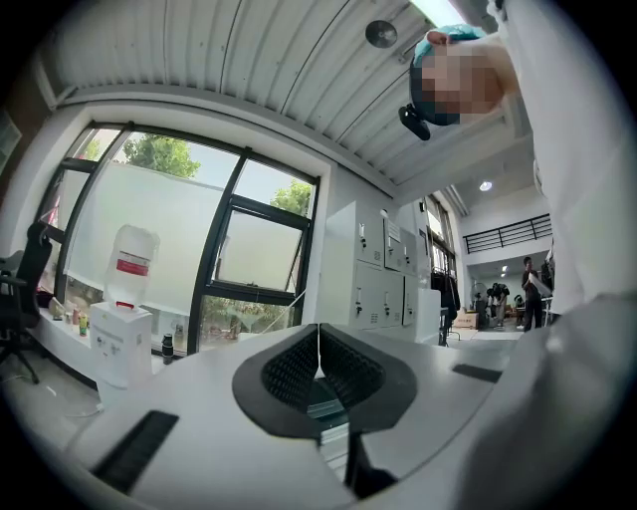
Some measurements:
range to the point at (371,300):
97.7 centimetres.
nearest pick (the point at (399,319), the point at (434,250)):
The point at (399,319).
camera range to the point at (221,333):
114.5 centimetres.
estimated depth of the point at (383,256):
112.2 centimetres.
